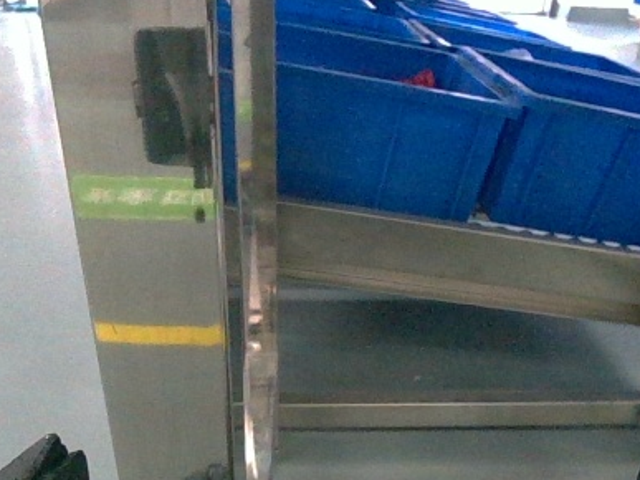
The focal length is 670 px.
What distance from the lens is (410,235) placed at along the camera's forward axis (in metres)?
0.84

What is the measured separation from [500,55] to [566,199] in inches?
13.73

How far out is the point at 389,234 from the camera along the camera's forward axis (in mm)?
839

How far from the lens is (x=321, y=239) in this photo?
838 mm

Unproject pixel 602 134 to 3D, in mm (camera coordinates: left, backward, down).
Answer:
(-353, -868, -129)

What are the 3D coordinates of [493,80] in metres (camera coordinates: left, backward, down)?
(-0.231, -0.934, -0.212)

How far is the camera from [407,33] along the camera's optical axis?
4.677ft

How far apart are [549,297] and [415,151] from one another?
10.47 inches

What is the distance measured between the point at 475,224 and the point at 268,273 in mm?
303

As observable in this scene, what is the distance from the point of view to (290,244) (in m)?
0.84

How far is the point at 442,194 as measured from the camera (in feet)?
2.89

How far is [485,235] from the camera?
0.85m

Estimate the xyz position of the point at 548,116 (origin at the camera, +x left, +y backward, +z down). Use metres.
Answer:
(-0.277, -0.847, -0.148)

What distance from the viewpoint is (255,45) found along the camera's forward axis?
659 millimetres

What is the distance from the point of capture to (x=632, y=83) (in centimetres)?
118.0

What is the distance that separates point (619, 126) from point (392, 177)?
0.943 ft

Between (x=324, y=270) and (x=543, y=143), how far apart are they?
12.45 inches
